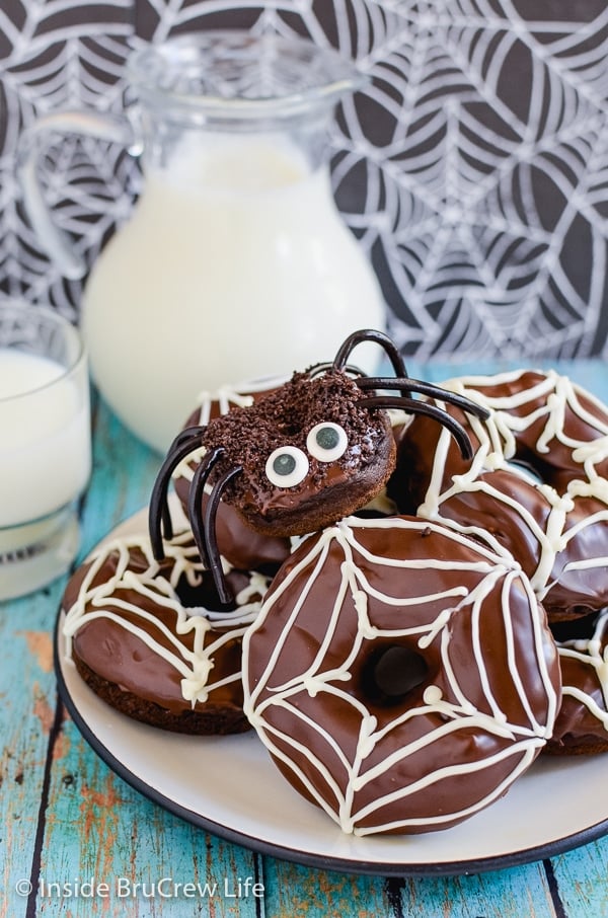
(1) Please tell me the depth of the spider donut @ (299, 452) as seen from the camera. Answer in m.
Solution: Roughly 0.448 metres
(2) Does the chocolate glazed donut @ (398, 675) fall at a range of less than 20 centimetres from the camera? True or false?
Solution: False
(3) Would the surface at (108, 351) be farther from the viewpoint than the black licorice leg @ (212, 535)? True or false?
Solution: True
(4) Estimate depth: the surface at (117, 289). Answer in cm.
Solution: Roughly 62.6 centimetres
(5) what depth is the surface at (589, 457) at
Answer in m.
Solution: Roughly 0.487 metres
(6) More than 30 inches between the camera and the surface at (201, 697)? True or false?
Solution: False
